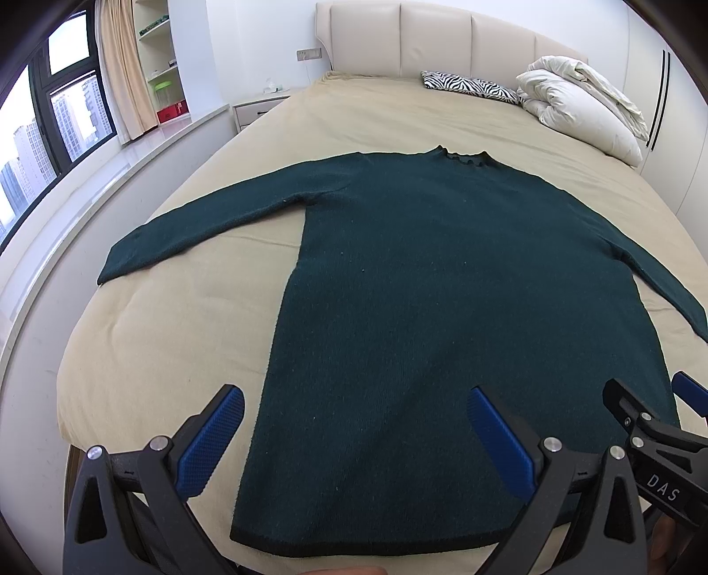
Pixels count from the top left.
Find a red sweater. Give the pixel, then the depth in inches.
Not found.
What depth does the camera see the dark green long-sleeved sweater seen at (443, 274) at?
9.1 inches.
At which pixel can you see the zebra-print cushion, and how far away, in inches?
(469, 86), 41.1 inches
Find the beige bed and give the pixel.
(177, 345)
